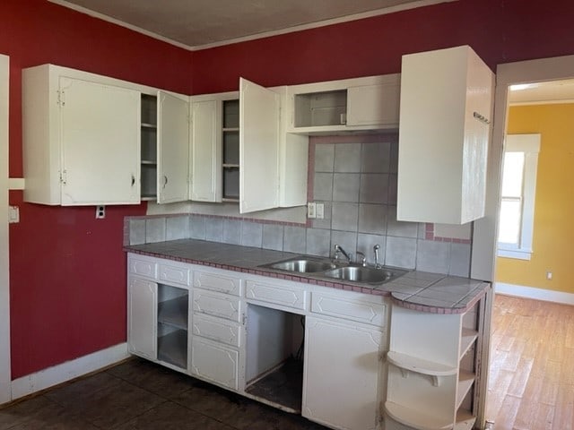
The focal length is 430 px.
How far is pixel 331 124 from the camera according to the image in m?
3.01

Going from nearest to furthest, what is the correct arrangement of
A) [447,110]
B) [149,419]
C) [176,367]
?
[447,110] → [149,419] → [176,367]

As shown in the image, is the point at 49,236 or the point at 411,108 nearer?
the point at 411,108

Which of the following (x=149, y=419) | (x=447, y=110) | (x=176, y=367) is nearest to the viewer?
(x=447, y=110)

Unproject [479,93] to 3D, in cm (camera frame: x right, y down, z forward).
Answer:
(99, -62, 221)

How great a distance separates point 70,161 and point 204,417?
5.77 feet

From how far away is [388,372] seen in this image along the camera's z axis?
219 centimetres

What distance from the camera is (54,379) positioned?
291 cm

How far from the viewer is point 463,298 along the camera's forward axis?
213 centimetres

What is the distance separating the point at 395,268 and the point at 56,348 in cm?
233

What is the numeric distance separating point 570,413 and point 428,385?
4.72 feet

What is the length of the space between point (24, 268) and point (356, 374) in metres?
2.13

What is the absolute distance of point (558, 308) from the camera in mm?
5219

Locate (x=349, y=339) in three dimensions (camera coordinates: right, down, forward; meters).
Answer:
(0.34, 0.68, 2.33)

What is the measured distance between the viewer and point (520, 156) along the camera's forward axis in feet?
18.9

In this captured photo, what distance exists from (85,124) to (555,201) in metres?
5.41

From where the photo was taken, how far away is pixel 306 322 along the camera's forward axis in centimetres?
246

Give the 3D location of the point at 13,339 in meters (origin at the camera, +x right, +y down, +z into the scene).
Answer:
(-1.71, 0.78, 2.70)

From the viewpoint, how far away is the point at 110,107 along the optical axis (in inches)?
111

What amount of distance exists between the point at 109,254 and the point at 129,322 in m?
0.56

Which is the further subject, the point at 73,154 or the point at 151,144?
the point at 151,144

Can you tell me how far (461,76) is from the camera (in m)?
2.04

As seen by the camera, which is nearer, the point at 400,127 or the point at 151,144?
the point at 400,127
